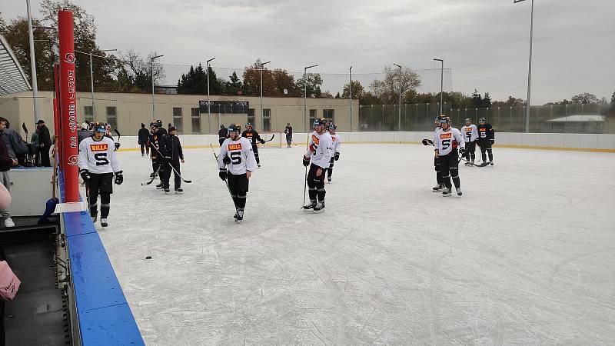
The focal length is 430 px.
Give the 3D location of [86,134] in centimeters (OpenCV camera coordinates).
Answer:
(-578, -102, 1120)

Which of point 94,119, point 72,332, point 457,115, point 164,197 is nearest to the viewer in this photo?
point 72,332

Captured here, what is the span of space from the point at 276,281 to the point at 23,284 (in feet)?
8.04

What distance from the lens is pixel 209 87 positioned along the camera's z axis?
101 ft

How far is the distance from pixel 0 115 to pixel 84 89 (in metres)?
23.9

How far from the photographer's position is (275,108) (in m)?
33.2

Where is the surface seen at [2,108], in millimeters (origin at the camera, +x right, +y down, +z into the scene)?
(-9806, -2090, 13773)

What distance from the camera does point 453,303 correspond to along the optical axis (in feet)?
12.1

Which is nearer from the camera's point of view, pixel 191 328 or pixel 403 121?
pixel 191 328

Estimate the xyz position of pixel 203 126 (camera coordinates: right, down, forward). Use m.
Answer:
(-6.95, -3.10, 28.55)

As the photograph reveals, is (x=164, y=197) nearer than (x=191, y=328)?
No

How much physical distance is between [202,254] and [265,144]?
22.9 m

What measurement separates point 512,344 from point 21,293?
4.24 meters

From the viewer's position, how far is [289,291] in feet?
13.0

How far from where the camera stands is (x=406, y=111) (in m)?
32.0

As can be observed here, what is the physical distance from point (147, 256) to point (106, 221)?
6.73 feet

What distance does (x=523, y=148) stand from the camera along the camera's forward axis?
23359mm

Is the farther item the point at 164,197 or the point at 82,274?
the point at 164,197

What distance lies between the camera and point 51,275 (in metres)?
4.39

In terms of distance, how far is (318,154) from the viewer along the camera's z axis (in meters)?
7.72

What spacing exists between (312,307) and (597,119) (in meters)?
23.3

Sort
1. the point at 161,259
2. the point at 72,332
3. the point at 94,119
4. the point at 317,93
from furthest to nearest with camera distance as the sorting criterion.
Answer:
the point at 317,93 → the point at 94,119 → the point at 161,259 → the point at 72,332

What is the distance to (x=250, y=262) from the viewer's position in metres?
4.82
